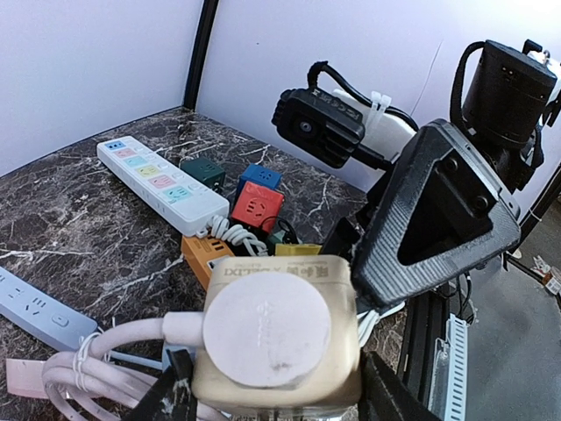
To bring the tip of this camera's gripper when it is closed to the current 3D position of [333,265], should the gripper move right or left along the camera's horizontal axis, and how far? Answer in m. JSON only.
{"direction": "right", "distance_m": 0.018}

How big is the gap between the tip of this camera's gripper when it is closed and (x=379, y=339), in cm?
33.8

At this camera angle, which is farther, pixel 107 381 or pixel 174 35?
pixel 174 35

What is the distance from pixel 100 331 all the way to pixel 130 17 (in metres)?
0.62

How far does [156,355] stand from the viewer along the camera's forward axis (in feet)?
0.91

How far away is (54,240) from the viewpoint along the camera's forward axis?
0.34m

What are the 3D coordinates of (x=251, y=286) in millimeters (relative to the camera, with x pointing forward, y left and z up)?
(89, 7, -23)

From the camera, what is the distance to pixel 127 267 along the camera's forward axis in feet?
1.16

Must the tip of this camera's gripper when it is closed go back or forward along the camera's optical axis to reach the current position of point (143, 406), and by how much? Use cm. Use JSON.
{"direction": "back", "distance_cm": 2.7}

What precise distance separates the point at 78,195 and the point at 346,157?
0.44 metres

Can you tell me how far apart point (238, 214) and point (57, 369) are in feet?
1.12

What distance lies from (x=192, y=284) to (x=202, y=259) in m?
0.04

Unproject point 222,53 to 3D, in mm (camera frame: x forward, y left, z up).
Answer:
(770, 145, 449)

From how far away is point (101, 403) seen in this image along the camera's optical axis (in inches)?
8.50

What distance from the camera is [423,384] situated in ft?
1.06

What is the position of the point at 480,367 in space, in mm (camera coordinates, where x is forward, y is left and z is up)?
(357, -333, -249)

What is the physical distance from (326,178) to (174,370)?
0.64 metres

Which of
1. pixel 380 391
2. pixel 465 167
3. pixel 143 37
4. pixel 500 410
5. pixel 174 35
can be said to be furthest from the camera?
pixel 174 35

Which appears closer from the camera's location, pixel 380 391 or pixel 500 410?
pixel 380 391

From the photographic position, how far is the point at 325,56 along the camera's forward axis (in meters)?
0.66

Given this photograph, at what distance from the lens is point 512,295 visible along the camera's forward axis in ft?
1.74

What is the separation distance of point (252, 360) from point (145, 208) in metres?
0.42

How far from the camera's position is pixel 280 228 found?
44.0 cm

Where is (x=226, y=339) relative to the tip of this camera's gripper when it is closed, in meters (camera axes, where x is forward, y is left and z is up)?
(-0.012, 0.016, 0.017)

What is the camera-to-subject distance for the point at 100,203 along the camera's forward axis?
42.3 cm

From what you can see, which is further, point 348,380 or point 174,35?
point 174,35

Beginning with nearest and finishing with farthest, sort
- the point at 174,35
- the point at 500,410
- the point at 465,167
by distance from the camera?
1. the point at 465,167
2. the point at 500,410
3. the point at 174,35
